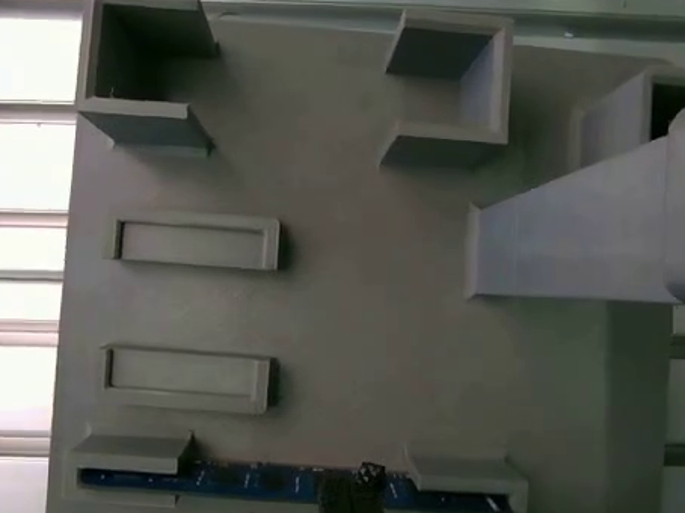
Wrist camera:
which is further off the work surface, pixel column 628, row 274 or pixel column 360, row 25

Pixel column 628, row 274 is higher.

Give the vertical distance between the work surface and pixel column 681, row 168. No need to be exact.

It's 0.13 meters up.

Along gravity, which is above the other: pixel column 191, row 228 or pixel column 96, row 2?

It's pixel column 96, row 2.

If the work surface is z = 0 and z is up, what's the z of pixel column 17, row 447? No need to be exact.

It's 0.00 meters up.

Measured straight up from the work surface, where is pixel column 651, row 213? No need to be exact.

It's 0.12 meters up.

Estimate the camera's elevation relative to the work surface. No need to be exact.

The camera is at 0.22 meters.

